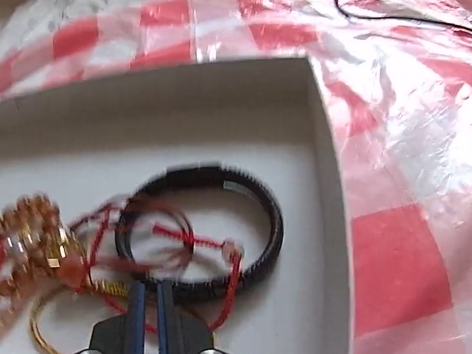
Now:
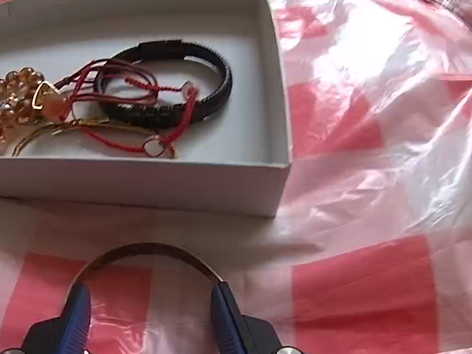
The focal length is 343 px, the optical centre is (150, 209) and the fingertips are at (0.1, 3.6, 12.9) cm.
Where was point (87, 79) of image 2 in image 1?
[107, 223]
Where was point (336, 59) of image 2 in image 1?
[392, 167]
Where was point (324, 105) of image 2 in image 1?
[386, 250]
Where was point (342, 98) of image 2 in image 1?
[405, 236]
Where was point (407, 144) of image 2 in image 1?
out of view
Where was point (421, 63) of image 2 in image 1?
out of view
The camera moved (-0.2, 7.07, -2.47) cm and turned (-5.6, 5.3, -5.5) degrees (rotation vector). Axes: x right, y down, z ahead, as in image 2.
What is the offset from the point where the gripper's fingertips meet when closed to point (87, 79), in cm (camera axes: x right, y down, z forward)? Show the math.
Same point in image 1: (107, 223)
Lens distortion: too large to triangulate
Estimated depth ~ 20.6 cm
Right of the camera ~ -4.1 cm
Down from the camera ~ -8.3 cm
From the fingertips = (right, down, depth) - fingertips = (-4.1, -8.3, 20.6) - (0.1, 3.6, 12.9) = (-4.2, -11.9, 7.7) cm
Between the fingers? no
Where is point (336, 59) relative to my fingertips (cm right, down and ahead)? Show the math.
Same point in image 1: (392, 167)
Lens distortion: too large to triangulate
Estimated depth ~ 17.9 cm
Right of the camera ~ 11.8 cm
Down from the camera ~ -9.5 cm
From the fingertips = (right, down, depth) - fingertips = (11.8, -9.5, 17.9) - (0.1, 3.6, 12.9) = (11.7, -13.1, 5.0) cm
Between the fingers? no
